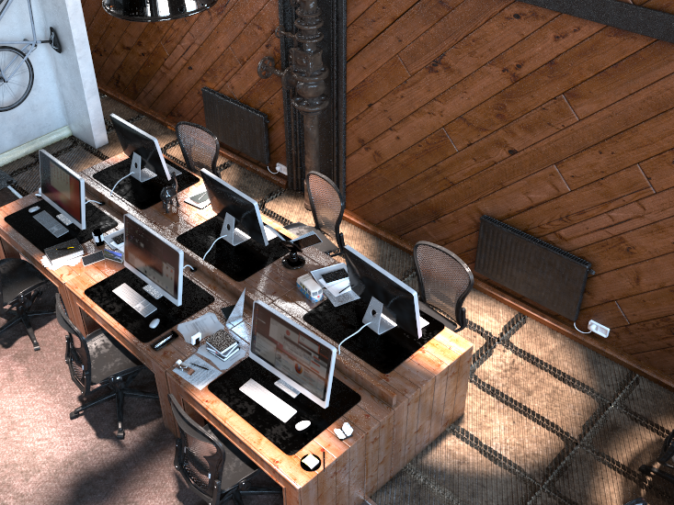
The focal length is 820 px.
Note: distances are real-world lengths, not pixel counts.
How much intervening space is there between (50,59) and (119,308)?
4297 millimetres

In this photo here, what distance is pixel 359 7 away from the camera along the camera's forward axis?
6.96 metres

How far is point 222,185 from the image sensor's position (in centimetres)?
659

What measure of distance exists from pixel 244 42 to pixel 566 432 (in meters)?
4.83

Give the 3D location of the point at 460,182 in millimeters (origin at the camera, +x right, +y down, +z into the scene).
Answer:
(1069, -613, 7136)

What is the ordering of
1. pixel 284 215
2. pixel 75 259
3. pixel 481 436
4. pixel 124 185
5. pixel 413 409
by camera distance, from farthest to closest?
pixel 284 215
pixel 124 185
pixel 75 259
pixel 481 436
pixel 413 409

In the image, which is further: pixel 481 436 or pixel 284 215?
pixel 284 215

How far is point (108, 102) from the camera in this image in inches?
412

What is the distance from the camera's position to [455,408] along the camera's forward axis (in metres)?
6.22

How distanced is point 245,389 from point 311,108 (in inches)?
124

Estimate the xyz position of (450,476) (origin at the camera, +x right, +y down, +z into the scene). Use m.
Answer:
(0.81, 1.61, 5.93)

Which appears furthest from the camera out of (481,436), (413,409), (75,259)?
(75,259)

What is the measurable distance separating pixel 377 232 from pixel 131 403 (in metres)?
2.99

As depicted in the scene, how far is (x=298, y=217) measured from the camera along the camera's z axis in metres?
8.44

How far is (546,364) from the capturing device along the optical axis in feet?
22.3

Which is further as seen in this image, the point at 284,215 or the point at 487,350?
the point at 284,215

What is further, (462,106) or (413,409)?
(462,106)

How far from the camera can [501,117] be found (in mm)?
6497

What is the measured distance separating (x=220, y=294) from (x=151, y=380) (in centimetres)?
98

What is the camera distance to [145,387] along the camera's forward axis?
6.58m

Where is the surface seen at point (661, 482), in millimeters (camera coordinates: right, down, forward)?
(2282, 1620, 5910)

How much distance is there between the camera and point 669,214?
5.91 metres

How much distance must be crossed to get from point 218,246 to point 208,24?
2.92 meters
